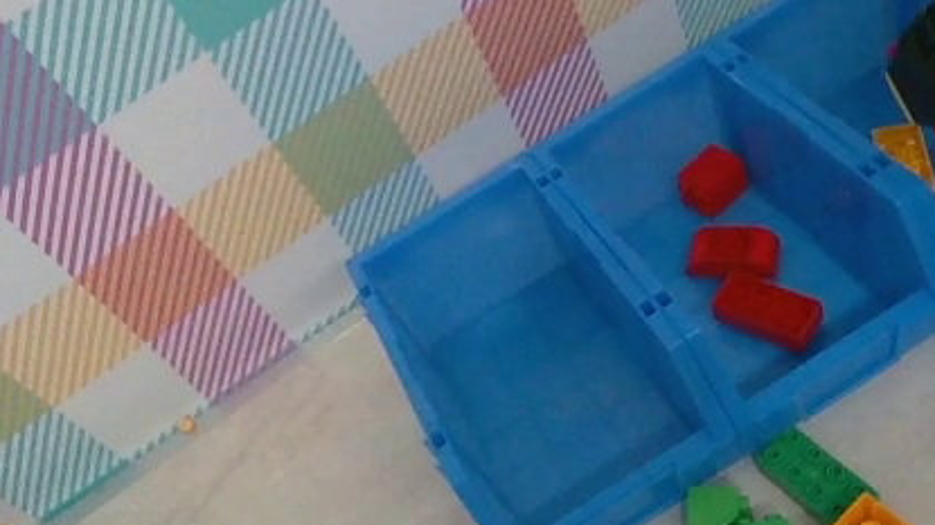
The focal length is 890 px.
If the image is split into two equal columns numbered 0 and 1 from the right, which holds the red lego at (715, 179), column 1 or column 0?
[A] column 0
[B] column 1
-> A
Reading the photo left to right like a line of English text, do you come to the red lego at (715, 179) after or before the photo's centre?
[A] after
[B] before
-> A
